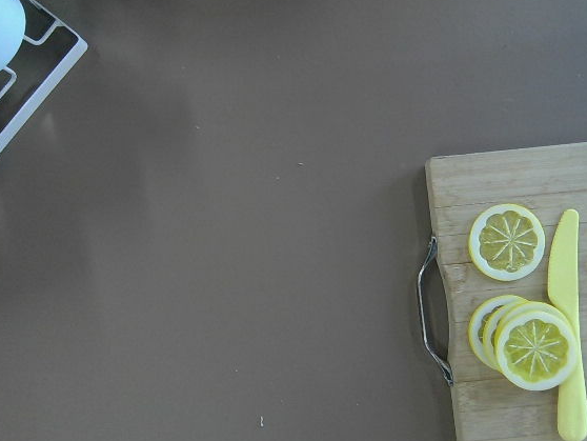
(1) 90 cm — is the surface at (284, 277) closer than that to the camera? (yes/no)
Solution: Yes.
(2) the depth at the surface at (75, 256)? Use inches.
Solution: That's 15.8 in.
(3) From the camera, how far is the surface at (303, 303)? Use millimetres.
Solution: It's about 390 mm away.
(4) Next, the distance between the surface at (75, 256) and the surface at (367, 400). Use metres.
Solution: I get 0.261 m.
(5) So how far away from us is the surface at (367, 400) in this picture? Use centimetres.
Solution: Roughly 38.2 cm from the viewpoint.
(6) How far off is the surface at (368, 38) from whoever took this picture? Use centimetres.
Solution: It's 40.5 cm away.
